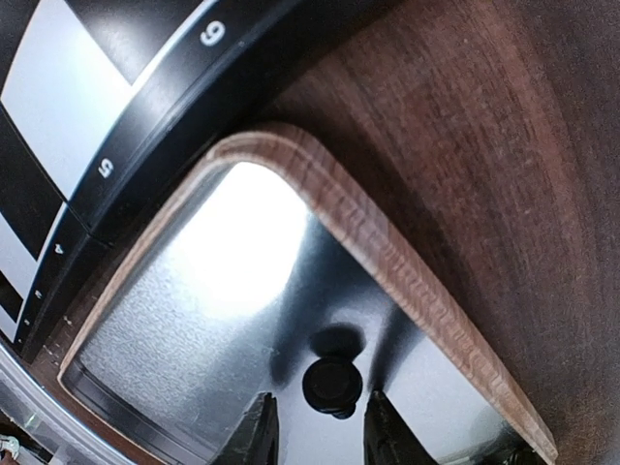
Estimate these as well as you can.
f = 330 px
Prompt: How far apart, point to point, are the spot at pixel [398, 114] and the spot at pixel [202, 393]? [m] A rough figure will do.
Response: Around 0.11 metres, point to point.

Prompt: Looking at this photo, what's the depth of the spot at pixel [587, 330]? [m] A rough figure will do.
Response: The camera is 0.07 metres from the spot at pixel [587, 330].

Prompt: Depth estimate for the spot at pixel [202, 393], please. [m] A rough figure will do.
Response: 0.11 metres.

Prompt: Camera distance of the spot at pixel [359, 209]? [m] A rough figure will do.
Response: Estimated at 0.05 metres.

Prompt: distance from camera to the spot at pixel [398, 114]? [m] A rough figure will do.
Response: The camera is 0.05 metres from the spot at pixel [398, 114].

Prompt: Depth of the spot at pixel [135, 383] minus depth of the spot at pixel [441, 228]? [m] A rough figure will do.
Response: Around 0.06 metres deeper.

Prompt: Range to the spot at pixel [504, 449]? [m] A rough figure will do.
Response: About 0.10 metres from the camera.

